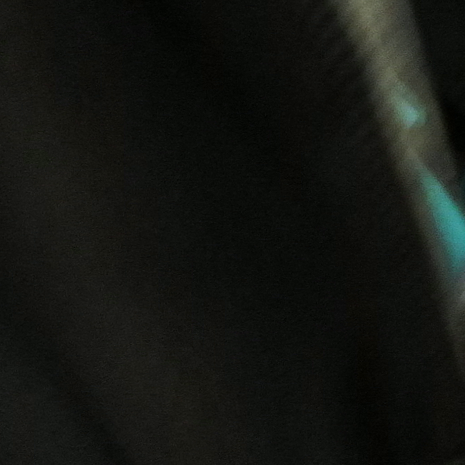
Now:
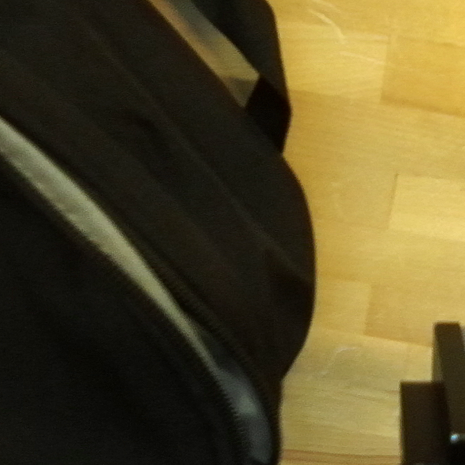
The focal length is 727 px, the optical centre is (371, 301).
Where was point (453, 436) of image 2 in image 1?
on the gripper
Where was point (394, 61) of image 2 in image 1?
out of view
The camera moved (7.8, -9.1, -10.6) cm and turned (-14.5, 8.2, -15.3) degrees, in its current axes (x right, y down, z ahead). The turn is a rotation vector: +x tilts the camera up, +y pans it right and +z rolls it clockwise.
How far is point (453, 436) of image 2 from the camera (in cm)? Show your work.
Match in image 1: it moves with the camera, so can't triangulate
Estimated depth ≈ 11.2 cm
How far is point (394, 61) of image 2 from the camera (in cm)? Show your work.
Match in image 1: out of view, so can't triangulate
Estimated depth ≈ 31.3 cm
